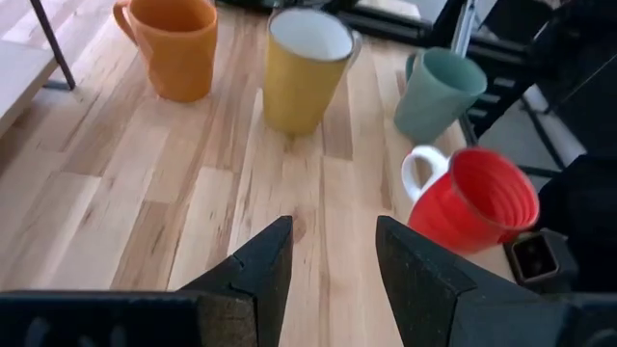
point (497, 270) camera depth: 13.9 inches
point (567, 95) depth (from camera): 89.5 inches
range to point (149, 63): 13.5 inches
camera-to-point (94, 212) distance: 11.2 inches
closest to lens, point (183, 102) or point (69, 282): point (69, 282)
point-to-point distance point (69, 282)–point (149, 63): 9.1 inches
